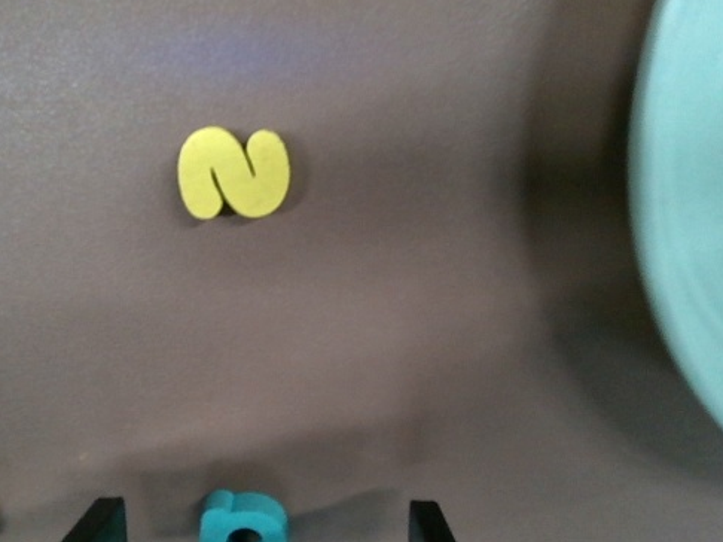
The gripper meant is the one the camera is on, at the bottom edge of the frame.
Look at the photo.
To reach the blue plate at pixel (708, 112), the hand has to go right.
